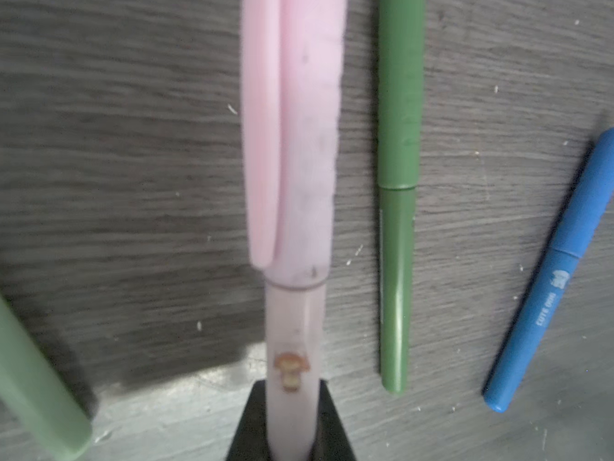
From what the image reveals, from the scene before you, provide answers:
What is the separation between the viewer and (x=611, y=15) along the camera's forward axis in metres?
0.143

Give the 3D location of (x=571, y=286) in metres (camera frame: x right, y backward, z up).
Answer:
(0.145, -0.180, -0.029)

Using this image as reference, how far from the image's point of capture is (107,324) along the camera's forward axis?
0.086 m

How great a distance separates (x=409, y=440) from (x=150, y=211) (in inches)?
6.04

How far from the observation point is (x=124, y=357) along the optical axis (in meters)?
0.090

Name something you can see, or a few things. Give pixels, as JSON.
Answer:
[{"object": "capped pink pen", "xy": [295, 151]}]

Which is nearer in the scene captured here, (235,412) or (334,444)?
(334,444)

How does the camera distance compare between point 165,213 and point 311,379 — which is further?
point 165,213

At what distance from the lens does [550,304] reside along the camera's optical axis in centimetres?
15.5

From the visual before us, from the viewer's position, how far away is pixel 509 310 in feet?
0.534

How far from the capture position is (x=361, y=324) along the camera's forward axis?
125 mm

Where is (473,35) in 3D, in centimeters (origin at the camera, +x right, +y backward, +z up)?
(6.0, -11.5, 6.7)

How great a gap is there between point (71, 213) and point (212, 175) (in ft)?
0.123

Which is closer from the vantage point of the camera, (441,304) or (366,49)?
(366,49)

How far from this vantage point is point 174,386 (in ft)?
0.324

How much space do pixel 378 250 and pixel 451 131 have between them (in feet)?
0.167

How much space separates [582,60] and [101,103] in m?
0.190

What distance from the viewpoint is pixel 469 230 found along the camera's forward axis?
13.7 cm
